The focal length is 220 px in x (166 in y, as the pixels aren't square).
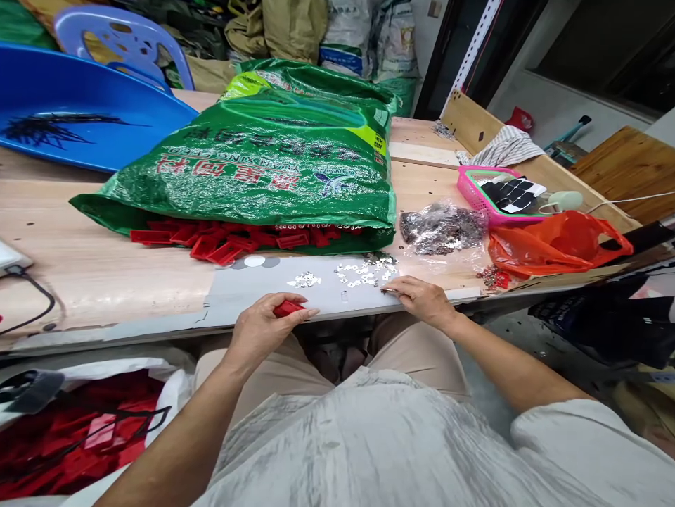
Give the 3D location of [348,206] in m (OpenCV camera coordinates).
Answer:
(0.025, -0.123, 0.447)

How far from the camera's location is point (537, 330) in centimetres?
91.7

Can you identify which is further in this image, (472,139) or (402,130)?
(402,130)

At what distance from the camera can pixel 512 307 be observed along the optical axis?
2.155ft

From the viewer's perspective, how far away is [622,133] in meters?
0.696

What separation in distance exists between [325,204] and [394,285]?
9.76 inches

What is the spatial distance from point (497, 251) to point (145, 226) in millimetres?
711

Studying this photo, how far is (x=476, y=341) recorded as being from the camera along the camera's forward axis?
0.294m

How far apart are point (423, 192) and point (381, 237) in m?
0.310

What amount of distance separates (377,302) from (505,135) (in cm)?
80.4

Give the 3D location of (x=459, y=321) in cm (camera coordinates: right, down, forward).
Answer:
(18.9, 14.0, 31.6)

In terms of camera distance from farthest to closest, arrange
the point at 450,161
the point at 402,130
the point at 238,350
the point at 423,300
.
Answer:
the point at 402,130 > the point at 450,161 > the point at 423,300 > the point at 238,350

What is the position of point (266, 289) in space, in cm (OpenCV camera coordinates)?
(-11.5, 8.1, 42.8)

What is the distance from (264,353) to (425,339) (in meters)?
0.280

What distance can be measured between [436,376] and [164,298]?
1.564 feet

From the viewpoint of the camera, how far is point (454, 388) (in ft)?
1.180

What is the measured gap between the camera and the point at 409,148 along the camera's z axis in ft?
2.596

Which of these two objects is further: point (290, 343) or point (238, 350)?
point (290, 343)

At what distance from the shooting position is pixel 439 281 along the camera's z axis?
42.2 centimetres

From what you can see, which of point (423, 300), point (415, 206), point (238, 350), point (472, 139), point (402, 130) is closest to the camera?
point (238, 350)

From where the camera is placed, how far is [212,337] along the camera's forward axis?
479 millimetres

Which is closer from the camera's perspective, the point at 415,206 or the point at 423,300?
the point at 423,300

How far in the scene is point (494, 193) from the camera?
0.516 metres
